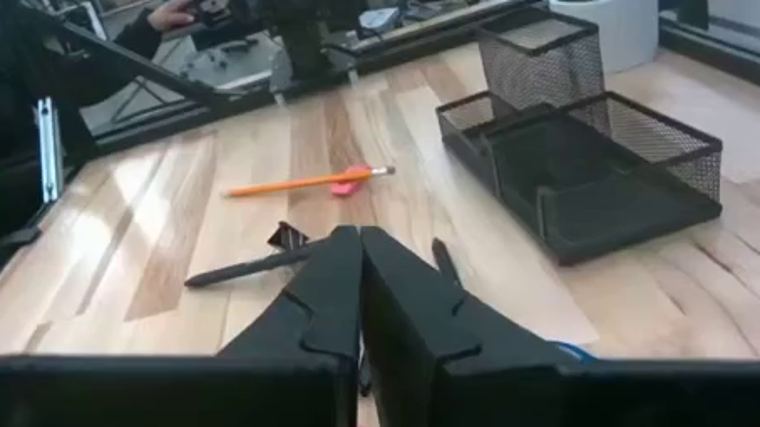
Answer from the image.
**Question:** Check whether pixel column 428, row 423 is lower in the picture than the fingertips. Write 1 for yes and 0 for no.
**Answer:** 1

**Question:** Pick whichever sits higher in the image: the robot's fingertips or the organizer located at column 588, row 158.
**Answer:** the organizer located at column 588, row 158

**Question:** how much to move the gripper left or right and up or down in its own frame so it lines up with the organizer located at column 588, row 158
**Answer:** right by 8.0 in; down by 3.7 in

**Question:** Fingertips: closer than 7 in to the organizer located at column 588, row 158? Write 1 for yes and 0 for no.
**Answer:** 0

